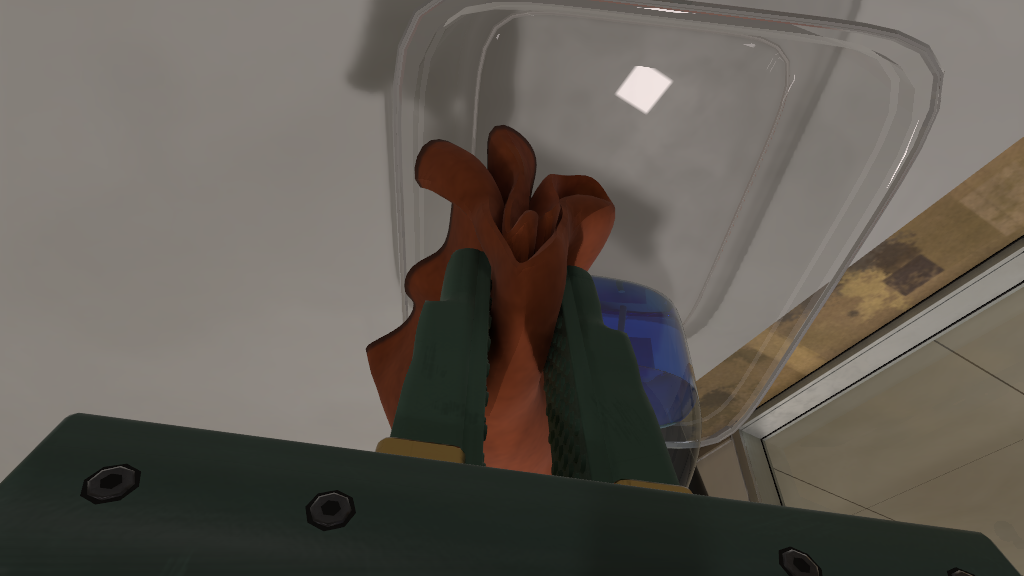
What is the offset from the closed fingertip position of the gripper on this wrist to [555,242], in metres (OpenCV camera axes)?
(0.008, -0.010, -0.032)

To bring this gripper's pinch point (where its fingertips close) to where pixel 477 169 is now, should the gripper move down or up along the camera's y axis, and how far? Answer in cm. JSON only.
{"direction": "up", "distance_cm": 3.1}

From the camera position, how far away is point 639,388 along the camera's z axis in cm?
10.7

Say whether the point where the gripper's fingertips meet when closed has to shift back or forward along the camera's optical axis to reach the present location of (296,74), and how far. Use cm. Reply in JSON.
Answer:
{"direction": "forward", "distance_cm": 11.2}

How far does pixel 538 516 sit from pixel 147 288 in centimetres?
38.6

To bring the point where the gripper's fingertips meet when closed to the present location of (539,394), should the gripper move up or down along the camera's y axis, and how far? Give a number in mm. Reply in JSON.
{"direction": "down", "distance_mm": 27}

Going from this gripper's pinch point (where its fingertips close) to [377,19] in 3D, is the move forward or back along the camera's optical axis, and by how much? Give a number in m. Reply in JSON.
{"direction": "forward", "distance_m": 0.094}

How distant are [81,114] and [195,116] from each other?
5.9cm

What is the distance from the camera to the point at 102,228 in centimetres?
33.3

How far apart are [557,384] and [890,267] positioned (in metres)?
1.427

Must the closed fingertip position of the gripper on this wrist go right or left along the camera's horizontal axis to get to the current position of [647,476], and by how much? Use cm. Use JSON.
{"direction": "right", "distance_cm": 2.0}

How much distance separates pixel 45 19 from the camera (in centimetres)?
25.4

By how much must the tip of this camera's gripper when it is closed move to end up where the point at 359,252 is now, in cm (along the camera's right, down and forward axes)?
(-9.1, -2.1, 18.2)

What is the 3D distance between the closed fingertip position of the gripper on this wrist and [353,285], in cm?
22.4

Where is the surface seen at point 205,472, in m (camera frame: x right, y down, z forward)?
(-0.031, 0.019, 0.057)

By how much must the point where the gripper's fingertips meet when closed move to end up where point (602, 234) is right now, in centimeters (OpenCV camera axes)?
(2.4, -1.5, 0.4)

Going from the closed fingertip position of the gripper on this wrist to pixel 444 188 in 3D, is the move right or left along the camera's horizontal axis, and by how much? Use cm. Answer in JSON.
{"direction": "left", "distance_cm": 1.9}

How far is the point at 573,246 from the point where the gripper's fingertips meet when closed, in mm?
19

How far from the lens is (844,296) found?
133.4cm

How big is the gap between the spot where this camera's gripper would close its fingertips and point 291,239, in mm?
223
